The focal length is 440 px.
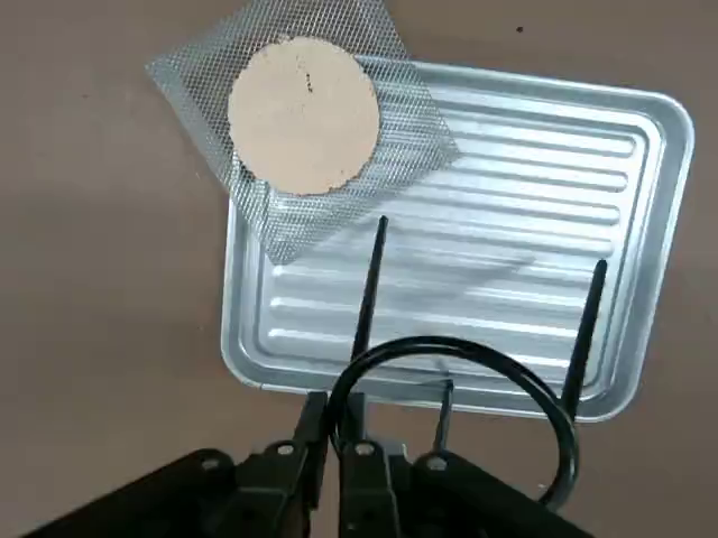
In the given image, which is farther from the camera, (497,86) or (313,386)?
(313,386)

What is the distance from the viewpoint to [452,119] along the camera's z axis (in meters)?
0.250

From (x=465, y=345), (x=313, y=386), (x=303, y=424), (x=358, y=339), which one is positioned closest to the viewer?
(x=303, y=424)

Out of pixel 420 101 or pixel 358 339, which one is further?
pixel 420 101

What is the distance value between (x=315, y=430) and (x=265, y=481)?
2.8 centimetres

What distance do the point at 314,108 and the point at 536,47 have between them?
0.131 metres

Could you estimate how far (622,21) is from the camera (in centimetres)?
24.4

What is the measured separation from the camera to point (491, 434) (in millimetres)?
286

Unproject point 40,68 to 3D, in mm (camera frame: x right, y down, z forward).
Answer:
(-183, -118, 248)

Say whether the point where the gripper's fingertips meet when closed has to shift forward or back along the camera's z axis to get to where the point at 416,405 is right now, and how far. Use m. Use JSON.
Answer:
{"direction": "forward", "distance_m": 0.116}

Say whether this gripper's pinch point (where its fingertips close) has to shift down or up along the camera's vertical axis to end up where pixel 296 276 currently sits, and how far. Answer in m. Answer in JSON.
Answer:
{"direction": "up", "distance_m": 0.050}

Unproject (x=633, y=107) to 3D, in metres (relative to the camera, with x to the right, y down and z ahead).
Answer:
(0.156, -0.096, 0.246)

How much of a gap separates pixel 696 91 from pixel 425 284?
0.629ft

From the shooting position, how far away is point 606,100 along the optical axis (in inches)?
9.63

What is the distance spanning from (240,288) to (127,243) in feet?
0.248

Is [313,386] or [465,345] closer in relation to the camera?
[465,345]

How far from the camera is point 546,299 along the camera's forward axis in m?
0.269

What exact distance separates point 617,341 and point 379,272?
0.155 metres

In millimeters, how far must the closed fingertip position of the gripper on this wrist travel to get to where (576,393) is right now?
92

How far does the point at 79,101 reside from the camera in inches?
9.87

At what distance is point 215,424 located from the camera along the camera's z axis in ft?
0.933

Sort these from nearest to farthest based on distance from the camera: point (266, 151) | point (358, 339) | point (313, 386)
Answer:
point (358, 339) → point (266, 151) → point (313, 386)

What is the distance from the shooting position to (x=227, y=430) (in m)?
0.285

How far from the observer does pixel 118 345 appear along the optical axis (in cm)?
27.5

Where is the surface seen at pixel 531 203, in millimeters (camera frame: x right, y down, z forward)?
(102, -43, 259)

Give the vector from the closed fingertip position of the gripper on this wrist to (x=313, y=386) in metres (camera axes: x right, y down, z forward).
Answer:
(-0.021, 0.018, 0.113)

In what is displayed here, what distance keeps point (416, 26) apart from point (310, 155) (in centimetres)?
9.5
